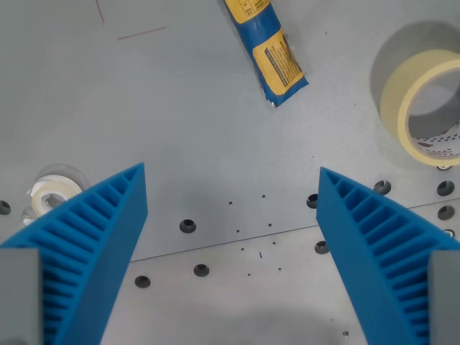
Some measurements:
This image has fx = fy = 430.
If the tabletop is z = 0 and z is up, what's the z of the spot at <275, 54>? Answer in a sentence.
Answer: Relative to the tabletop, the height of the spot at <275, 54> is 0.029 m.
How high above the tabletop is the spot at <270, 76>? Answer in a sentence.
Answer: Measured up from the tabletop, the spot at <270, 76> is at 0.026 m.
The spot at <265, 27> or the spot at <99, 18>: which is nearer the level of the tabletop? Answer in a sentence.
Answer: The one that's lower is the spot at <99, 18>.
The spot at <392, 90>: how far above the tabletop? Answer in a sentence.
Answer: Relative to the tabletop, the height of the spot at <392, 90> is 0.020 m.
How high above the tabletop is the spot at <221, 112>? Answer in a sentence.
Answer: The spot at <221, 112> is 0.000 m above the tabletop.
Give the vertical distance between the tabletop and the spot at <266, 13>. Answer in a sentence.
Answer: Relative to the tabletop, the height of the spot at <266, 13> is 0.030 m.
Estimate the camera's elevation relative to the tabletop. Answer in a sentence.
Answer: The camera is 0.409 m above the tabletop.
